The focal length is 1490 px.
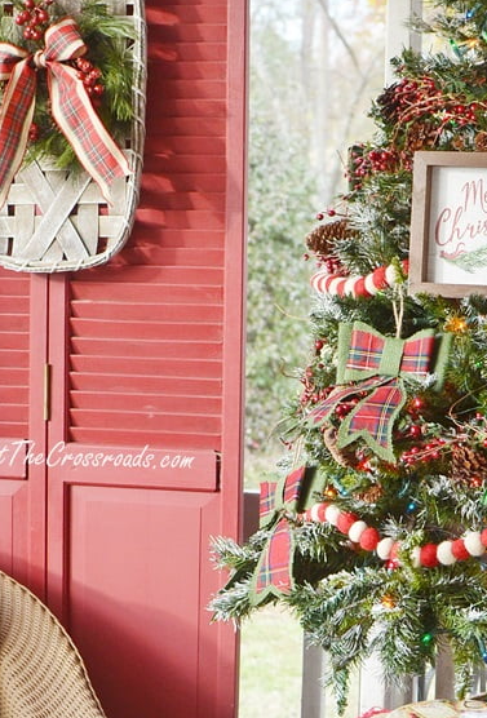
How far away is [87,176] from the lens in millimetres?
2597

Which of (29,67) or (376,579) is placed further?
(29,67)

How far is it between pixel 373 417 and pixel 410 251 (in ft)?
0.81

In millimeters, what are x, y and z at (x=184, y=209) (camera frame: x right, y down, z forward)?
(-101, -253, 2586)

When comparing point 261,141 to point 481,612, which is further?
point 261,141

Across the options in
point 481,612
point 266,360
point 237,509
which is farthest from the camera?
point 266,360

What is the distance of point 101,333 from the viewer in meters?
2.62

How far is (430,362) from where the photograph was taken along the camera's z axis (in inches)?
82.7

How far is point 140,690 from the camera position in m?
2.61

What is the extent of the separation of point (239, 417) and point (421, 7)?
759 mm

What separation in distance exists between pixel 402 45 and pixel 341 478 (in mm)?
811

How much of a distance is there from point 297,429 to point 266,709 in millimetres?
3314

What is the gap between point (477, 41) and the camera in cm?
215

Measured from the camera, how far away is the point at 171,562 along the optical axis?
8.49ft

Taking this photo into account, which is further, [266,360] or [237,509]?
[266,360]

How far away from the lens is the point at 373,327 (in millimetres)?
2222

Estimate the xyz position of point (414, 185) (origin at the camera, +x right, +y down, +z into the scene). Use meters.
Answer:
(0.24, -0.24, 2.13)

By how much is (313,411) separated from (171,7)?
2.66 feet

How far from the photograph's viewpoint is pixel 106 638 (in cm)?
263

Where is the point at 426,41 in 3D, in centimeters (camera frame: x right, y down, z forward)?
(32, -55, 268)

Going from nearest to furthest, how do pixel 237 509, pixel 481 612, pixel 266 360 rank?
pixel 481 612 → pixel 237 509 → pixel 266 360

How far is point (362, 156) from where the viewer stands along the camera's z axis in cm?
223

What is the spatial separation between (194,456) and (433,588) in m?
0.62
